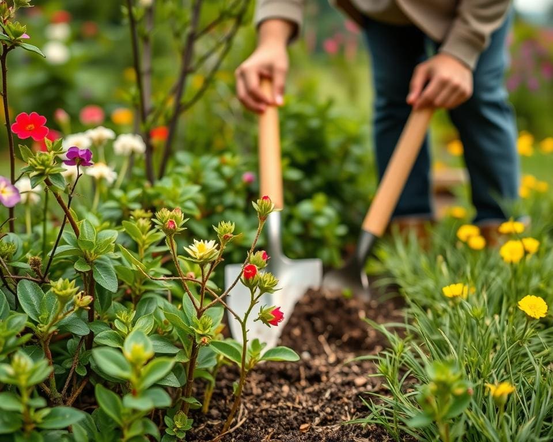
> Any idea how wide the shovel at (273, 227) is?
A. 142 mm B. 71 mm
A
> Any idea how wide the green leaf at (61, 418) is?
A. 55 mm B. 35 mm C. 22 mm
C
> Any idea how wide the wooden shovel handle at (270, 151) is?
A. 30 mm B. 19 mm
A
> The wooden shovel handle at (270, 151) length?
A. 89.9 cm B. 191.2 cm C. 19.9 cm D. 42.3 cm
C
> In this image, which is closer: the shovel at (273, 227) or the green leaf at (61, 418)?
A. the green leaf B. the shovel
A
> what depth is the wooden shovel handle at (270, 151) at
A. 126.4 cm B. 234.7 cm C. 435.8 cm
A
